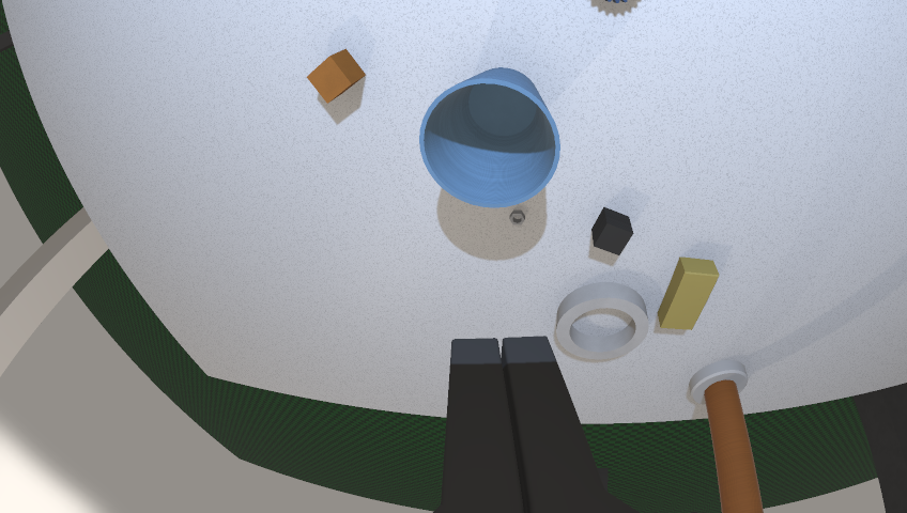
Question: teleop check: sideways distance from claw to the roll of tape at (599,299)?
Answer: right 5.7 inches

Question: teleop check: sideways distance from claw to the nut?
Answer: right 2.1 inches

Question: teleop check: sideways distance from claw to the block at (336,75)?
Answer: left 3.9 inches

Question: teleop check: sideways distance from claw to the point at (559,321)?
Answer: right 4.4 inches

